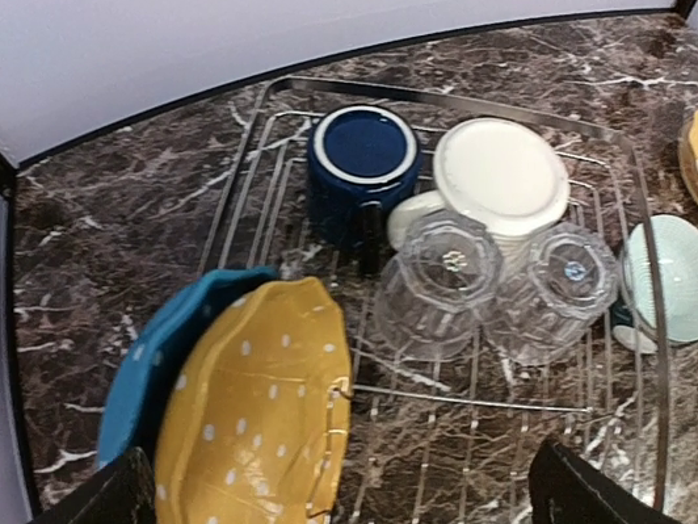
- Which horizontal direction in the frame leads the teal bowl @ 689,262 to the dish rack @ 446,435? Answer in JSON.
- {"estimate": "left"}
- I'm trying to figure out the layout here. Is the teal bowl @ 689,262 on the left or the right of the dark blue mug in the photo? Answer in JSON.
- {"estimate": "right"}
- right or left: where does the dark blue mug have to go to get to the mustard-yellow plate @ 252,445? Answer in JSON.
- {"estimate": "left"}
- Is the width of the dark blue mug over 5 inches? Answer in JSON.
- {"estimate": false}
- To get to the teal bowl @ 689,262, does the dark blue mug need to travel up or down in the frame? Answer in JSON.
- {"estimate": "down"}
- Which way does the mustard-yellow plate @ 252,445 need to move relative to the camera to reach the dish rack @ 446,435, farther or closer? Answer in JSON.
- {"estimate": "farther"}
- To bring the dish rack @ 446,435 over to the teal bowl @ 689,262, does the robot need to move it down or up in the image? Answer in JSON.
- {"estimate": "up"}
